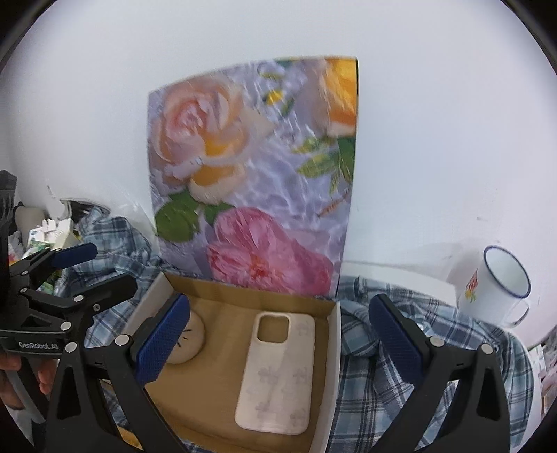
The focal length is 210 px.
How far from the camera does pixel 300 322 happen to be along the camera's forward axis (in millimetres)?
236

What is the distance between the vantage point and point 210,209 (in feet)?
0.895

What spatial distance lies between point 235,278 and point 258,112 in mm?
225

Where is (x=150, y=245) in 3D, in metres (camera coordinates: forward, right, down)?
(0.372, -0.254, 0.023)

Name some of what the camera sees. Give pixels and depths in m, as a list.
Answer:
- shallow brown cardboard box (222, 307): 0.267 m
- cream silicone phone case (275, 375): 0.187 m
- floral lid (254, 174): 0.237 m

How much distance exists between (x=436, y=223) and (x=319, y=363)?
260mm

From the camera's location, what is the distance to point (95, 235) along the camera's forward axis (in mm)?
299

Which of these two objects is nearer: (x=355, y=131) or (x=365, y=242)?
(x=355, y=131)

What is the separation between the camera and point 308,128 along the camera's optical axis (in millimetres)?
201

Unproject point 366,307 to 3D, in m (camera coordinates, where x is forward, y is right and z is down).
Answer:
(0.233, 0.106, 0.089)

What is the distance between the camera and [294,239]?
0.826 feet

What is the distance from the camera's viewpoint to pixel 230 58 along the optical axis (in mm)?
199

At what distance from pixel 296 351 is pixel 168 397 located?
16.1 centimetres

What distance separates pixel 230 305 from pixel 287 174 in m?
0.181

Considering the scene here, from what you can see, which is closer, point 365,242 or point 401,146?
point 401,146

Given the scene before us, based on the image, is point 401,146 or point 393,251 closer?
point 401,146

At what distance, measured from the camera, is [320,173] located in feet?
0.704

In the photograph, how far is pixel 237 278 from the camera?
0.303 metres
